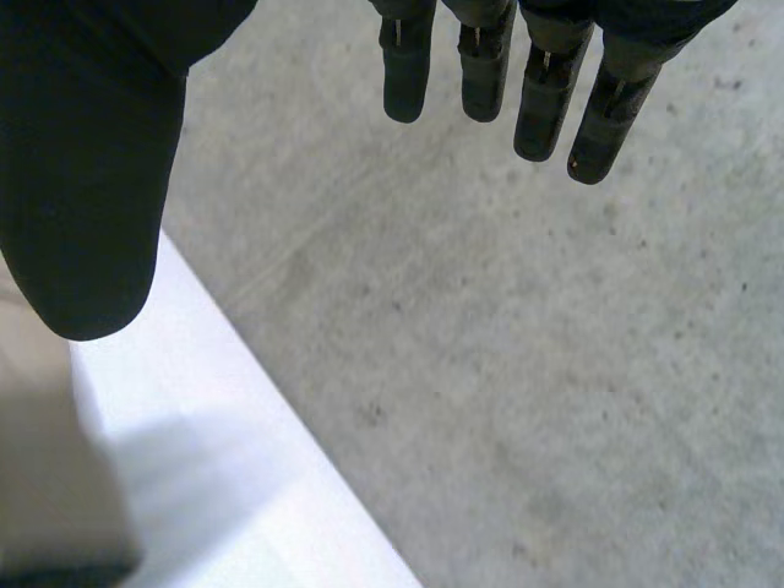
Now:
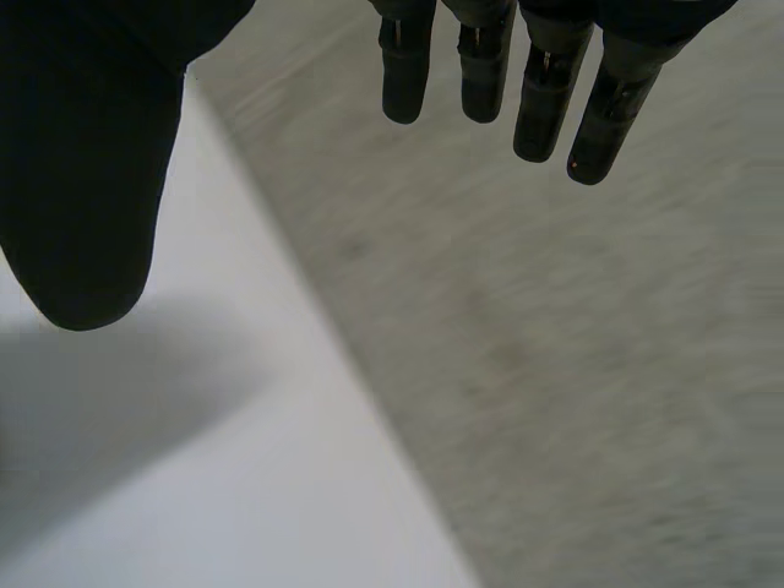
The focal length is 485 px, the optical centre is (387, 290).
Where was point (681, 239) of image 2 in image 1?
[695, 367]
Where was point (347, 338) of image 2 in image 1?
[377, 511]
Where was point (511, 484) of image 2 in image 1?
out of view
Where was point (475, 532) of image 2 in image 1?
out of view
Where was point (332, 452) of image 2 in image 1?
out of view
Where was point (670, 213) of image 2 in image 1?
[678, 343]
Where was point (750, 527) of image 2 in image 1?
out of view
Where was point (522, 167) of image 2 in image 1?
[524, 317]
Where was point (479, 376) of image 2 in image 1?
[521, 535]
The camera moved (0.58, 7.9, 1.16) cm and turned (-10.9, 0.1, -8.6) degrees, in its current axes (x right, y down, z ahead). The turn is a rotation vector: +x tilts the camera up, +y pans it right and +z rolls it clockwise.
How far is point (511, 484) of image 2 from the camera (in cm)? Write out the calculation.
Match in image 1: out of view, so can't triangulate
Estimated depth ≈ 52.6 cm
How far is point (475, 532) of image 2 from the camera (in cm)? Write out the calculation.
Match in image 1: out of view, so can't triangulate
Estimated depth ≈ 54.0 cm
